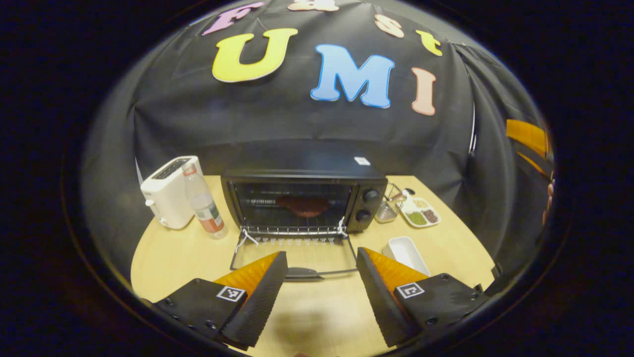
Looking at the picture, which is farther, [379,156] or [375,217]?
[379,156]

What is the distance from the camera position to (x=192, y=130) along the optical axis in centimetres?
49.1

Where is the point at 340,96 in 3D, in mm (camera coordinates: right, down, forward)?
(91, -388, 543)

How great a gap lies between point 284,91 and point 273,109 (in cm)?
9.0

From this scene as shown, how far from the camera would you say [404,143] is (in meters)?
0.687

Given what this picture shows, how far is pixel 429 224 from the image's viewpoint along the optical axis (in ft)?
1.343

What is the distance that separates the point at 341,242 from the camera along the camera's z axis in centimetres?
36.6

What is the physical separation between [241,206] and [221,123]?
16.92 inches

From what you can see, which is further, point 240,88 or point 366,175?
point 240,88

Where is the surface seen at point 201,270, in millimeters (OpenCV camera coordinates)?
(-271, 234, 236)

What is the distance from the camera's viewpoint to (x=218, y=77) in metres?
0.398

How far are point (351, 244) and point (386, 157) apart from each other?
534 millimetres

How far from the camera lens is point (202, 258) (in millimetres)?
269

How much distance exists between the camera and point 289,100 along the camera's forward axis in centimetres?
52.8

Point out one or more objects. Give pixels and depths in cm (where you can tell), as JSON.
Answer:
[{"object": "sectioned dish", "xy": [421, 213], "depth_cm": 46.1}, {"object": "clear bottle", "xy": [203, 203]}, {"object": "electric oven", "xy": [303, 198], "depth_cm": 41.0}, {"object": "white tray", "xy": [406, 252], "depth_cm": 31.9}, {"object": "round wooden table", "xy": [168, 253]}, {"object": "wire basket", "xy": [389, 208]}]

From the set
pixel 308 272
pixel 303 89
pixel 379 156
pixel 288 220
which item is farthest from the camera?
pixel 379 156

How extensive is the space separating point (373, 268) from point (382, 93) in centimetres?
72.1

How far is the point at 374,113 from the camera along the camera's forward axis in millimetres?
597
